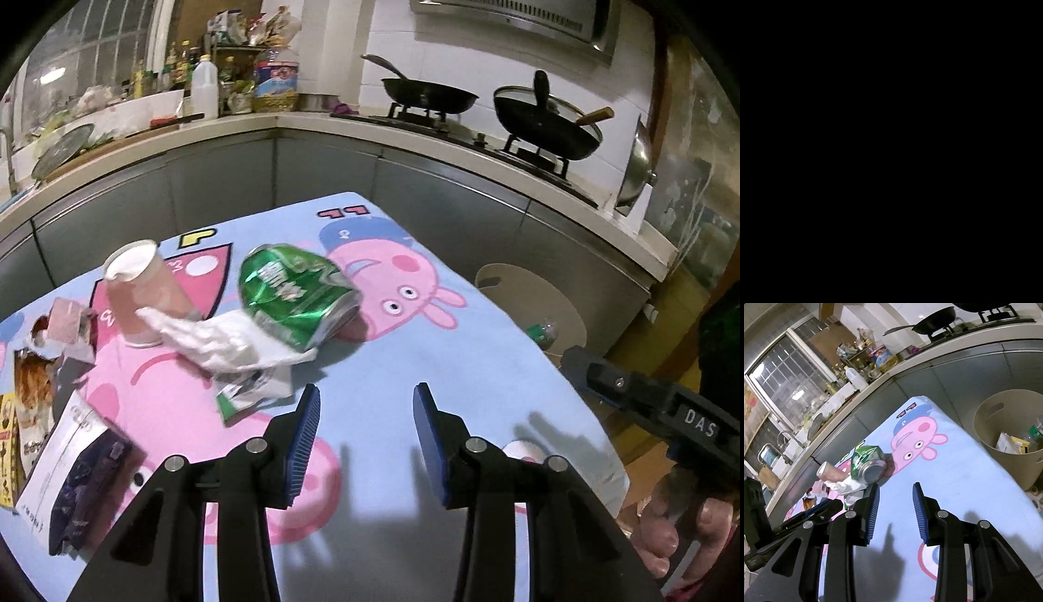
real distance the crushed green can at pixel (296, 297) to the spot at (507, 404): 20.5 cm
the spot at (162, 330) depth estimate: 15.4 cm
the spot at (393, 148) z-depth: 60.0 cm
